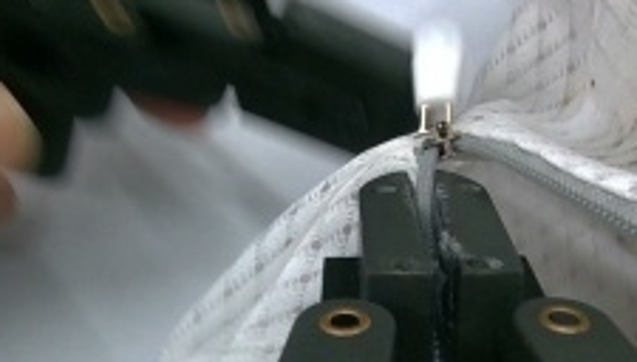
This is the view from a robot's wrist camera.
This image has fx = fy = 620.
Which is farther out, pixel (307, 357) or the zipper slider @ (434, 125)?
The zipper slider @ (434, 125).
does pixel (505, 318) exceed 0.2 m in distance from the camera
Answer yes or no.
No.
